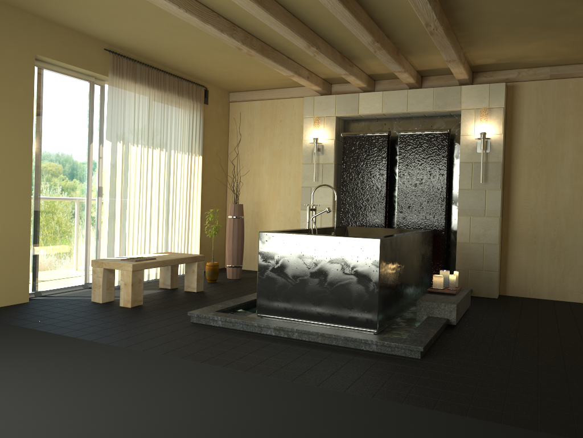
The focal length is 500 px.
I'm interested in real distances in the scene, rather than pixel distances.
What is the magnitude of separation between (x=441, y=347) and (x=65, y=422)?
2.51 m

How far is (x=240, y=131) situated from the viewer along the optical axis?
7.56 meters

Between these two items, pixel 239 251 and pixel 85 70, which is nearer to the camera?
pixel 85 70

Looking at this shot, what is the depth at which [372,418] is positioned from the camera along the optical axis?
236cm

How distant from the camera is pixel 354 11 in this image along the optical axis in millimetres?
4056

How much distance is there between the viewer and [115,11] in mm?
4514

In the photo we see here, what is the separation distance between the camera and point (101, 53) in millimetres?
5401

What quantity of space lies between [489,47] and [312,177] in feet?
8.62

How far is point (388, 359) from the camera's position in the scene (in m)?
3.30

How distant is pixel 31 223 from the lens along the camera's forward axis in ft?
16.1

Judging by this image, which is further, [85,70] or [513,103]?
[513,103]

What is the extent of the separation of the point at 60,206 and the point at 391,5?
3.76m

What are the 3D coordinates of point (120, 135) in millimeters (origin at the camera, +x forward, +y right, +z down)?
(5639, -1905, -846)

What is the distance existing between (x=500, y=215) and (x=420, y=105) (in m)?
1.59

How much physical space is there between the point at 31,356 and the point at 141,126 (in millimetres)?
3387

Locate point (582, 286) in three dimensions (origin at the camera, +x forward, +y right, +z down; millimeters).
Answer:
(5608, 3235, 828)

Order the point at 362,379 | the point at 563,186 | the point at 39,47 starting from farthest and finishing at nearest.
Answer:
the point at 563,186
the point at 39,47
the point at 362,379

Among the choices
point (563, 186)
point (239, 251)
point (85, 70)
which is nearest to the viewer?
point (85, 70)

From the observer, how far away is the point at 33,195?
492 cm

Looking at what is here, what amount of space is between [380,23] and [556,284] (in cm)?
355

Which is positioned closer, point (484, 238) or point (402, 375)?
point (402, 375)

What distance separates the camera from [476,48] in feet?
17.1

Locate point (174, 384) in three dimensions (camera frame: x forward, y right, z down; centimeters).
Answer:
(272, -63, 93)
